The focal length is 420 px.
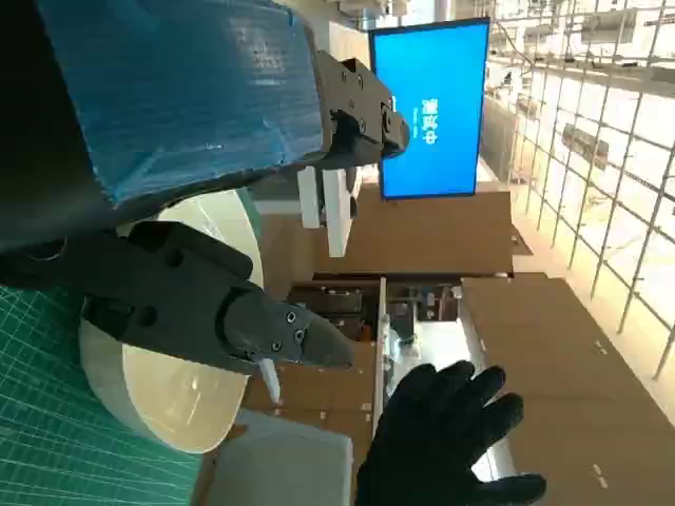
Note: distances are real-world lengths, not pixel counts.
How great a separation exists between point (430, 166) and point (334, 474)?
103.3 cm

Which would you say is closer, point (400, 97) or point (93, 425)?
point (93, 425)

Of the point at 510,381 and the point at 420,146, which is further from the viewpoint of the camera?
the point at 510,381

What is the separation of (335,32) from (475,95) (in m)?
0.48

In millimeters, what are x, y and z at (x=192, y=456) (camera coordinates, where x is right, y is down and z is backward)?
(-146, 205, -418)

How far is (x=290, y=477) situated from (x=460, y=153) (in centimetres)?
113.8

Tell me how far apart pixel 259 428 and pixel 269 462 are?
87 mm

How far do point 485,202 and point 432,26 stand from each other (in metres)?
2.77

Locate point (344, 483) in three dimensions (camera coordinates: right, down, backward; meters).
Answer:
(0.021, 0.571, -1.031)

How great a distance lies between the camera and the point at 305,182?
4.531ft

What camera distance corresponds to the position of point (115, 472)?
0.30m

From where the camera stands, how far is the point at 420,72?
1295mm

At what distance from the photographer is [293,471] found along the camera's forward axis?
1.04m

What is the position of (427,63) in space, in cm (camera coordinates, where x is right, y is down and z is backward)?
(28.5, -59.7, -127.9)

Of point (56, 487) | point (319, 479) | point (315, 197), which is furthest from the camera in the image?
point (315, 197)

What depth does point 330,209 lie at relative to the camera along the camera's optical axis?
1404 mm

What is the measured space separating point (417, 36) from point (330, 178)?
19.72 inches

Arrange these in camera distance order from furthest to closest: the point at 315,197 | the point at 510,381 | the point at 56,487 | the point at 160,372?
1. the point at 510,381
2. the point at 315,197
3. the point at 160,372
4. the point at 56,487

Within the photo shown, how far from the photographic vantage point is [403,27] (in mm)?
1232

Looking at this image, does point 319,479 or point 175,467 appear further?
point 319,479

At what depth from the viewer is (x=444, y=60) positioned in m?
1.27

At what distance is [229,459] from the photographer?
3.477ft

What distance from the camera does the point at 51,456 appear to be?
0.799 ft
